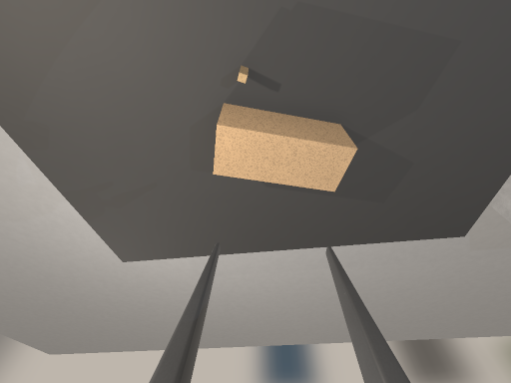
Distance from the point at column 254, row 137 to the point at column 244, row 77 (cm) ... 10
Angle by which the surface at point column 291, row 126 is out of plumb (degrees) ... 0
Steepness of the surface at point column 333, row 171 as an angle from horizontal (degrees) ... 0
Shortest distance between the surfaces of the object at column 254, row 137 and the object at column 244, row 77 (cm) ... 6
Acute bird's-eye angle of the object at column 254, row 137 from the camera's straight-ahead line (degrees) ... 80
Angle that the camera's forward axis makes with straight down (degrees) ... 40
